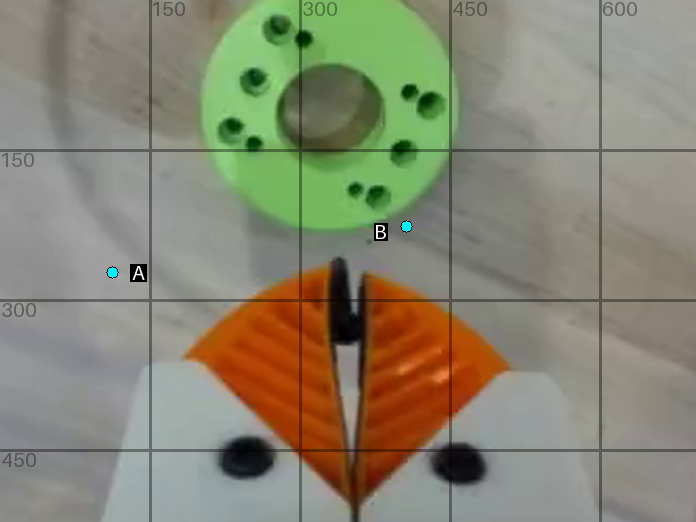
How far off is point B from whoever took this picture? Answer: about 0.309 metres
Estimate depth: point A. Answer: about 0.309 metres
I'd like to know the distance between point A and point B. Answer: about 0.120 metres
